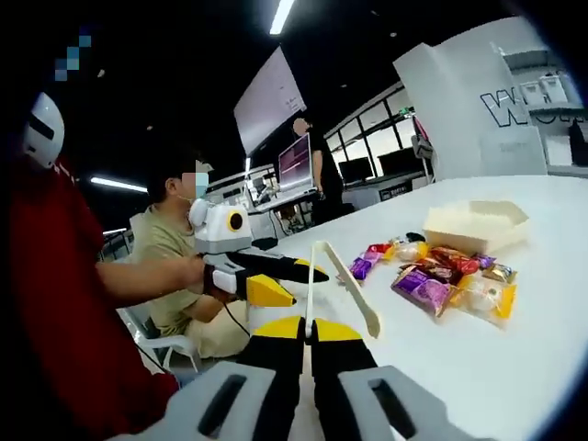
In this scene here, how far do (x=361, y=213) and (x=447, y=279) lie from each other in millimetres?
559

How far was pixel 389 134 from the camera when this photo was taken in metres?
3.341

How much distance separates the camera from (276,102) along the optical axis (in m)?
0.687

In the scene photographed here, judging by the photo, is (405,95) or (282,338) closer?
(282,338)

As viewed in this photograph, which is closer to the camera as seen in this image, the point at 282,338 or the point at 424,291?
the point at 282,338

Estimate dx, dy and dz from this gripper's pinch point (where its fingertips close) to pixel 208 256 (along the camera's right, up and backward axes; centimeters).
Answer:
(-13.1, 2.2, -9.1)

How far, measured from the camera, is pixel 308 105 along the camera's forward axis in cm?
59.0

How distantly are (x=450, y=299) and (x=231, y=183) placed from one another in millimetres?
5684

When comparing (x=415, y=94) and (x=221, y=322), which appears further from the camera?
(x=415, y=94)

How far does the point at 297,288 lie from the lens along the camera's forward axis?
292mm

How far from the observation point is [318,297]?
248mm

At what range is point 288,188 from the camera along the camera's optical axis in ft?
3.089

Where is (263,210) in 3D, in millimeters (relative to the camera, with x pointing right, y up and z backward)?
(-154, 71, -707)

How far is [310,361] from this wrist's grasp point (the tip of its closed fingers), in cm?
6.2

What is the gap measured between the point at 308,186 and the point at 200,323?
0.657 metres

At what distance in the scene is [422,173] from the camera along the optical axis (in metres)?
2.271

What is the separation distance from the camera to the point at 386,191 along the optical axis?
220.8 cm

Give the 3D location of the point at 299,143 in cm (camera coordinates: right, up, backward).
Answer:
(-2.6, 39.2, -82.1)

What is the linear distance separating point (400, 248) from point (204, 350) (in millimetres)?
650

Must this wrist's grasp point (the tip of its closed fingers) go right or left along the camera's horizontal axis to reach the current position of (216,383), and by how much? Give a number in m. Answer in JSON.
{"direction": "left", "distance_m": 0.040}

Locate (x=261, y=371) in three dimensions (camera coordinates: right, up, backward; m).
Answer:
(-0.015, -0.047, -0.051)

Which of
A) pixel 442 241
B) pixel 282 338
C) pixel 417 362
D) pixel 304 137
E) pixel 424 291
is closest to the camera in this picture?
pixel 282 338

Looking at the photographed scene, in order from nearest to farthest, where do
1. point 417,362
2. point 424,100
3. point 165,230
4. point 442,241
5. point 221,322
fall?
point 417,362 → point 442,241 → point 165,230 → point 221,322 → point 424,100

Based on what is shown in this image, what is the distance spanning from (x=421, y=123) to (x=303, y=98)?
7.919ft

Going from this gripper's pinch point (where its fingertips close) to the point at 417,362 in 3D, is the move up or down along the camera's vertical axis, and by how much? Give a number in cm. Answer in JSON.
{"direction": "down", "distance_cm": 4.3}

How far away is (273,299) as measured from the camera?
0.165m

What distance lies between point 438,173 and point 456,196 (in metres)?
2.192
